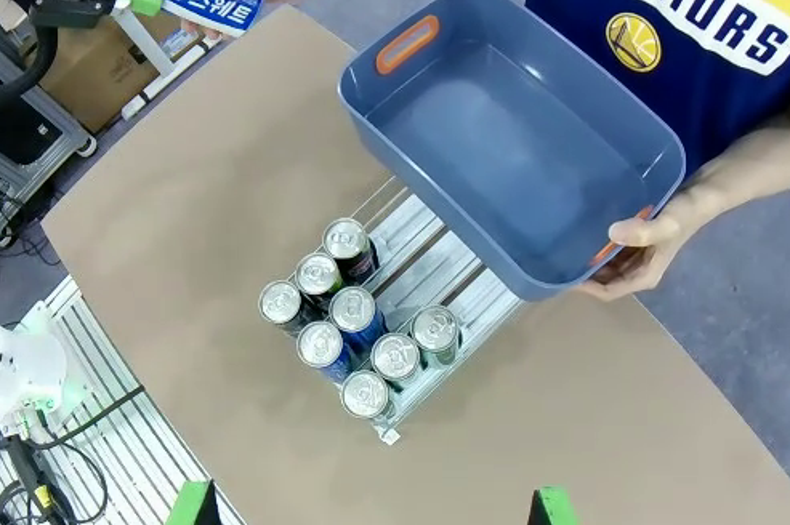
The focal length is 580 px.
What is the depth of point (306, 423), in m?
0.766
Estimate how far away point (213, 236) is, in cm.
84.3
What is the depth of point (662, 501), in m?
0.667
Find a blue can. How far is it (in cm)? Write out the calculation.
Pixel: (356, 314)
Edges: (340, 330), (375, 307)
Apparent size = √((375 − 340)² + (330 − 307)²) = 42 px
Physical size ≈ 4.6 cm
Distance from the camera = focal length × physical size ÷ apparent size = 580 × 4.6 ÷ 42 = 63.5 cm
